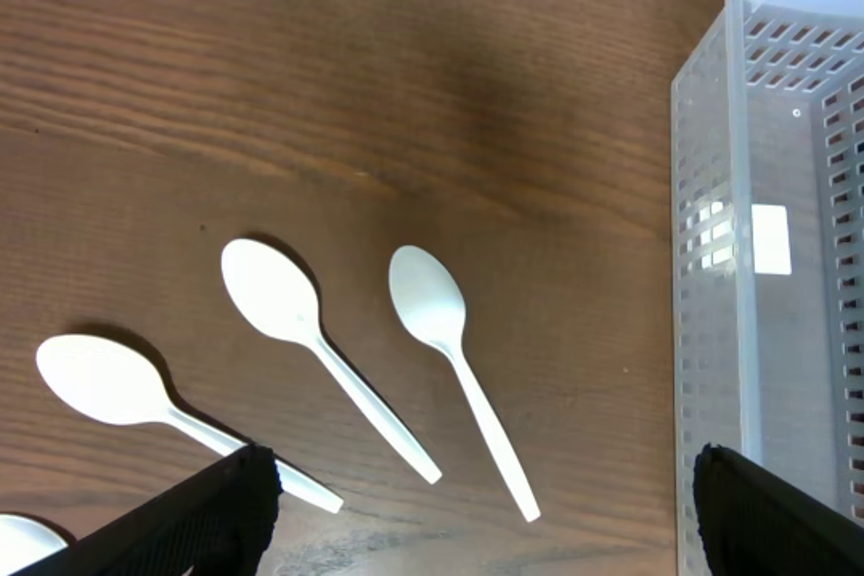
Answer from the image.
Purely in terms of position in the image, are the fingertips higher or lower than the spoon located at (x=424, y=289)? lower
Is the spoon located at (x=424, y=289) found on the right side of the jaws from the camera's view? no
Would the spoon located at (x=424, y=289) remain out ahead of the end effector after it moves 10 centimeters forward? yes
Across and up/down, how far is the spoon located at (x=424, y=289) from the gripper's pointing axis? left 3.1 centimeters; down 5.9 centimeters
